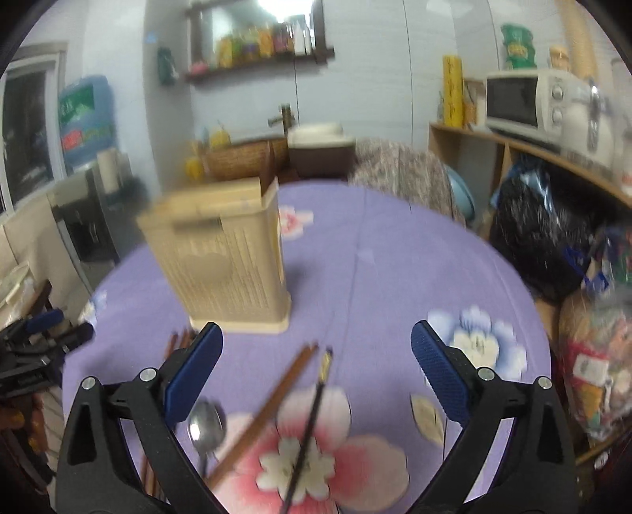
Operator: What is the direct line distance between the point at column 257, row 307 and the point at column 301, row 146 (mm)? Just the number.
Robot: 625
Operator: What is the direct line distance between the point at column 194, row 261 and the point at column 139, row 349 (mm)? Just the number.
Robot: 166
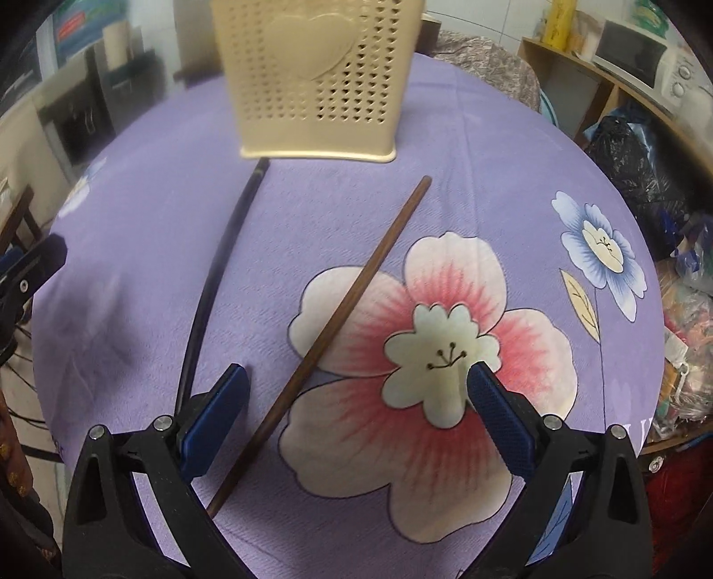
Operator: What is the direct line distance between the point at column 271, row 384 and the point at column 174, row 431 (mm)? Just the number.
Robot: 55
Operator: What is the direct line distance between the point at column 395, row 423 and the point at column 297, row 181 (mm)? Just the number.
Robot: 167
